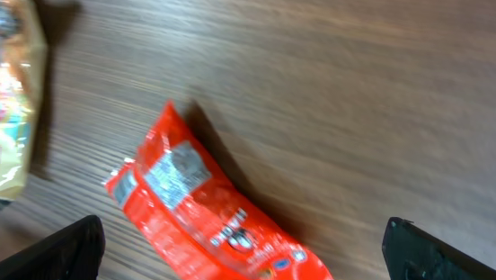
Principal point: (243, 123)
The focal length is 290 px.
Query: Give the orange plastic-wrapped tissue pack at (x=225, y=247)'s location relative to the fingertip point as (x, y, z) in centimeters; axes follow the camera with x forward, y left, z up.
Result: (10.2, 1.2, -4.8)
